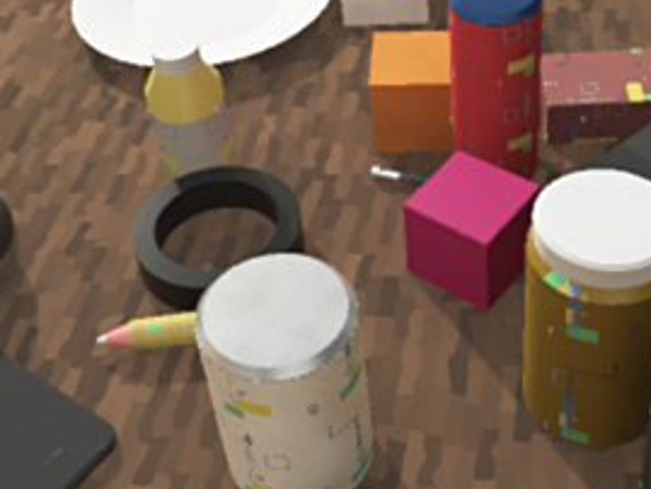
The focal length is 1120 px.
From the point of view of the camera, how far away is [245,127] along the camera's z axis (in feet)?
2.541

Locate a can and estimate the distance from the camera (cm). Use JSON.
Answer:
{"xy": [286, 381], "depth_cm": 48.7}

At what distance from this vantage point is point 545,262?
507 millimetres

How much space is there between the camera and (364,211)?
0.705m

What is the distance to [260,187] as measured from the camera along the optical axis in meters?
0.694

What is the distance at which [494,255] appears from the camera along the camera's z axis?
0.615 metres

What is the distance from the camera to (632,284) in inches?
19.19

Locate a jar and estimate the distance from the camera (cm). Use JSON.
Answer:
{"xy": [598, 306], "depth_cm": 49.4}

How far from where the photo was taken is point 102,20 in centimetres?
86.4

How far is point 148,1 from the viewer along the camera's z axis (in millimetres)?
893
